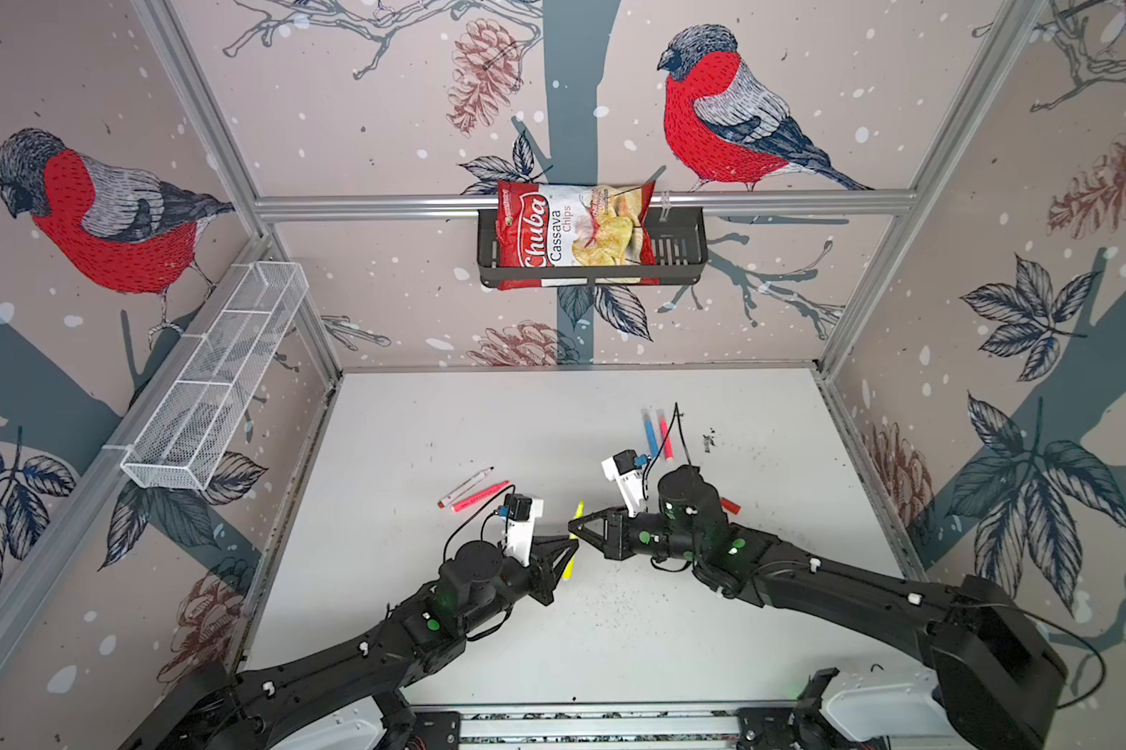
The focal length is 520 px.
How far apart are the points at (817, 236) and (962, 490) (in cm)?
53.1
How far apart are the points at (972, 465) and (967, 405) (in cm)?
9.8
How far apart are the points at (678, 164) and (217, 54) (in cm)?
74.8
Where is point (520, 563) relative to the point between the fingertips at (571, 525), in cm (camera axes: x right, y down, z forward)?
-7.2, 3.5, -7.9
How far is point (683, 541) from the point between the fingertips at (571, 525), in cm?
19.0
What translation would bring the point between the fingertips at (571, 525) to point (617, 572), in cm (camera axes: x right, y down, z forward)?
8.5, 11.2, 13.2
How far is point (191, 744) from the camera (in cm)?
45.2
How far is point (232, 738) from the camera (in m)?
0.420
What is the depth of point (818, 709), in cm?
63.8
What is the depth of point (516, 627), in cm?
86.0
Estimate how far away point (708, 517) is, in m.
0.616
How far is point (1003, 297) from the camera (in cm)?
76.2
